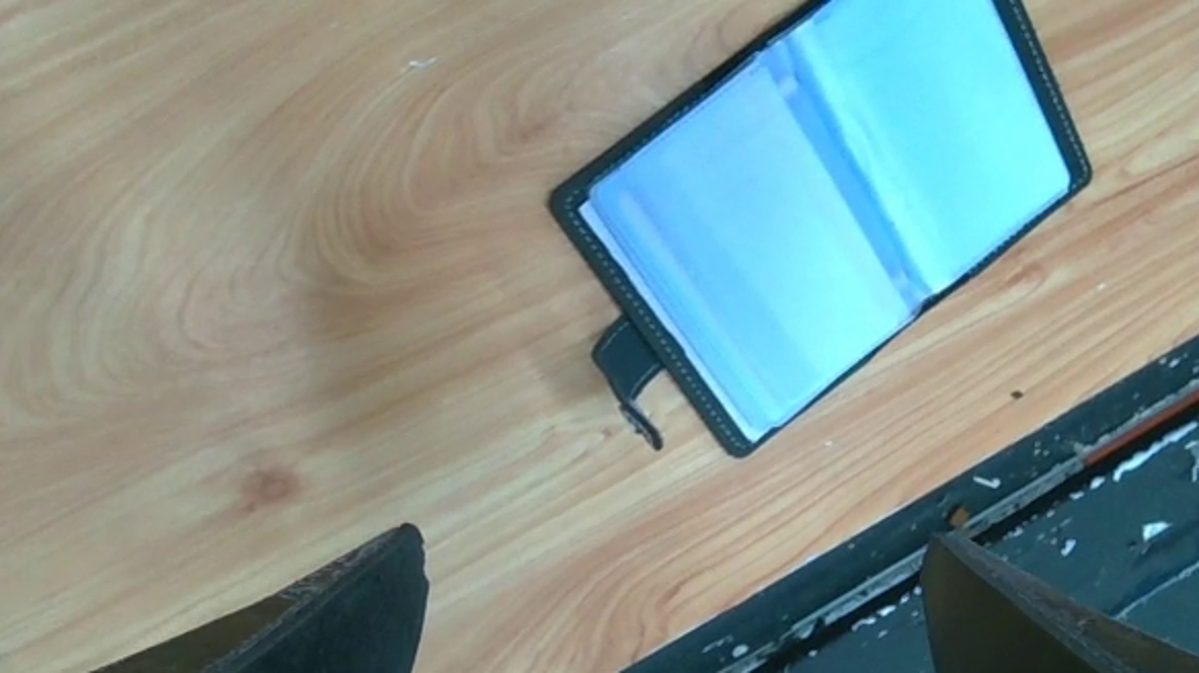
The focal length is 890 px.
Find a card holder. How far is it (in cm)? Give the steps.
Location: (740, 399)
Opposite edges: (596, 362), (1033, 35)
Span in pixels = √((1033 − 596)² + (362 − 35)²) = 546 px
Real span ≈ 17.4 cm
Depth = focal length × real span / span in pixels = 890 × 17.4 / 546 = 28.4 cm
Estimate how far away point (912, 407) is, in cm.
31.4
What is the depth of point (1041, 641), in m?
0.101
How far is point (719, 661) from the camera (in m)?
0.325
